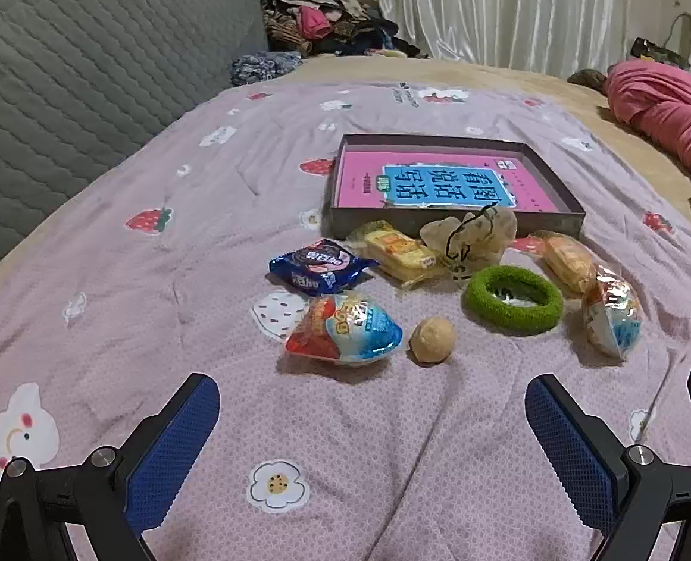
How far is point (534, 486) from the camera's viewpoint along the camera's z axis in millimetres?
170

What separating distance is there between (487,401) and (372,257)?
17.8cm

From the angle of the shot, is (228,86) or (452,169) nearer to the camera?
(452,169)

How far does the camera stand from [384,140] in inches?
21.60

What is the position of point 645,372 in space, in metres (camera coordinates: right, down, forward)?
(0.239, 0.077, 0.217)

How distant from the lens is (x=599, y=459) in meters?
0.060

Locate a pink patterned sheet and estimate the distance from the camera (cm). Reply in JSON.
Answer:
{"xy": [322, 458], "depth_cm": 20.3}

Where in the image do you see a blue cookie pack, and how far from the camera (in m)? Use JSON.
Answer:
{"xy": [319, 268], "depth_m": 0.308}

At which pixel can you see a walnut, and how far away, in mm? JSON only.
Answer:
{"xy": [432, 339], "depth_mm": 256}

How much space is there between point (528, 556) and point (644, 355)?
7.87 inches

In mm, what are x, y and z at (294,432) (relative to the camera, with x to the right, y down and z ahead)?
(-33, 95, 215)

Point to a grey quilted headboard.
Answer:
[25,102]

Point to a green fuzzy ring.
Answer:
[513,301]

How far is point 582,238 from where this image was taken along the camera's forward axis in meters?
0.375

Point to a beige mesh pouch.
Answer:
(471, 232)

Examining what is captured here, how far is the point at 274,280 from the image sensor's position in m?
0.328

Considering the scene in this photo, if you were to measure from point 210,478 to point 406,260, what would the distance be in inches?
9.11

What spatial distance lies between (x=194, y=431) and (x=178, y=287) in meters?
0.263

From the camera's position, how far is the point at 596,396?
0.207 m

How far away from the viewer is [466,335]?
27.3cm

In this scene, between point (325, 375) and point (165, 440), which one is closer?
point (165, 440)

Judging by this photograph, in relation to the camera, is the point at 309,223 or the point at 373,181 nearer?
the point at 309,223

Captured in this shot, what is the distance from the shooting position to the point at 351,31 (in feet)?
5.360
